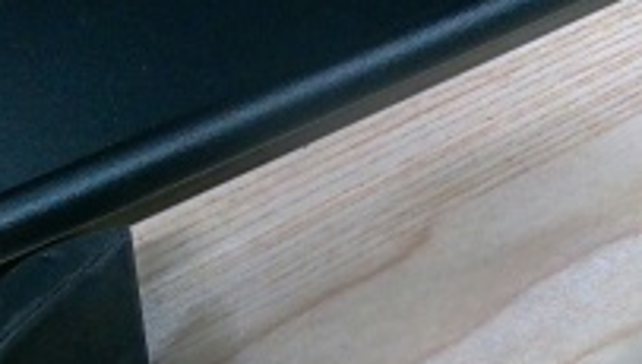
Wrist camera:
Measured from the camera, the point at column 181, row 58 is 13.2cm away.
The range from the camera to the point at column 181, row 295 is 13.1cm.
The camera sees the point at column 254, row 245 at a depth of 13.4cm.
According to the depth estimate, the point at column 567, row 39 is 14.5cm from the camera.
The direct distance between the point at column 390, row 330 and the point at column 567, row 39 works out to 7.3cm.
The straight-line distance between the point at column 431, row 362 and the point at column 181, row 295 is 4.8cm.
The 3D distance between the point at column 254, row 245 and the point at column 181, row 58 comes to 3.7cm.
